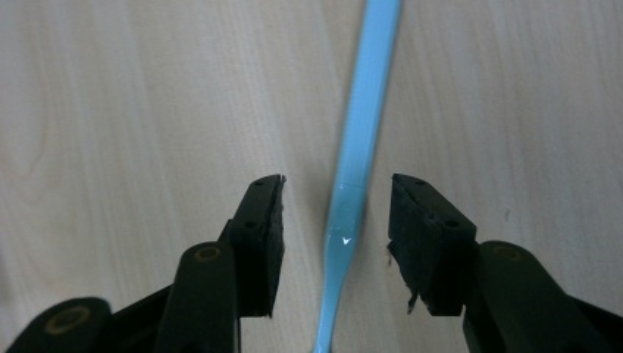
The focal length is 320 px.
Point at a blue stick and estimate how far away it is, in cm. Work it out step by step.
Position in the image: (359, 147)
Edge pixels: (336, 172), (368, 178)
Span in pixels = sqrt((368 - 336)**2 + (178 - 172)**2) = 33 px
Physical span ~ 1.3 cm
Distance = focal length * physical span / span in pixels = 320 * 1.3 / 33 = 12.6 cm
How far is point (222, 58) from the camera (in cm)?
13.3
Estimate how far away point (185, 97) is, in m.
0.136
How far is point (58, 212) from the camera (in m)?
0.146
